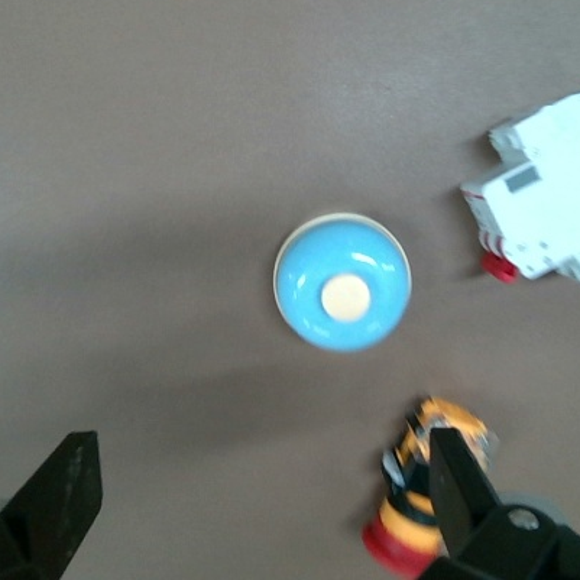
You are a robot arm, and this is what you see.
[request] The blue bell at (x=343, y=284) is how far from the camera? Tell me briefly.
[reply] The blue bell at (x=343, y=284) appears at a camera distance of 23.2 cm.
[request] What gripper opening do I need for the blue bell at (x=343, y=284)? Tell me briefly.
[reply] From the image, the width of the blue bell at (x=343, y=284) is estimated at 6.1 cm.
